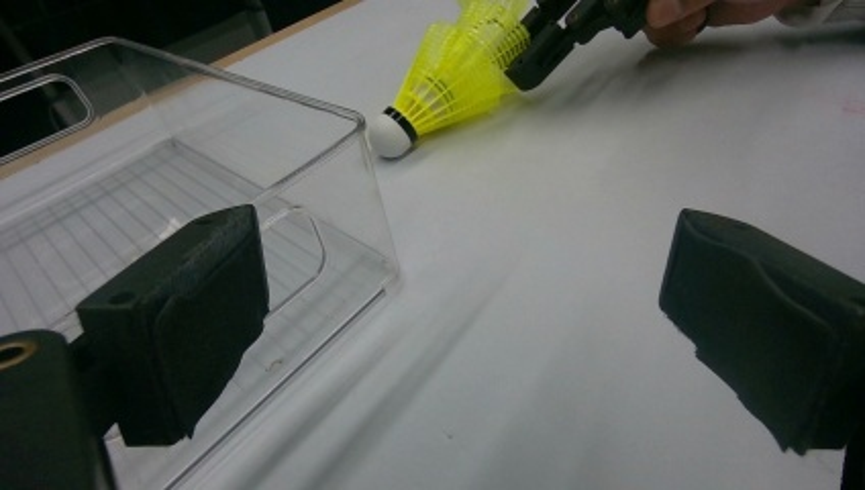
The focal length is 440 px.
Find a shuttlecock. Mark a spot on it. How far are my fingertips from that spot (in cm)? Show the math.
Where the fingertips would meet: at (472, 253), depth ≈ 11.2 cm
Shuttlecock: at (455, 86), depth ≈ 27.0 cm
Ahead = object depth − fingertip depth = 27.0 − 11.2 = 15.8 cm
Right of the fingertips ≈ 0.4 cm
Down from the fingertips ≈ -9.9 cm
Total distance = √(ahead² + right² + down²) = √(15.8² + 0.4² + (-9.9)²) = 18.6 cm
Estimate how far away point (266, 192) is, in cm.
12.7
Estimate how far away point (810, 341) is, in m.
0.06
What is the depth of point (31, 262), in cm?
25.1
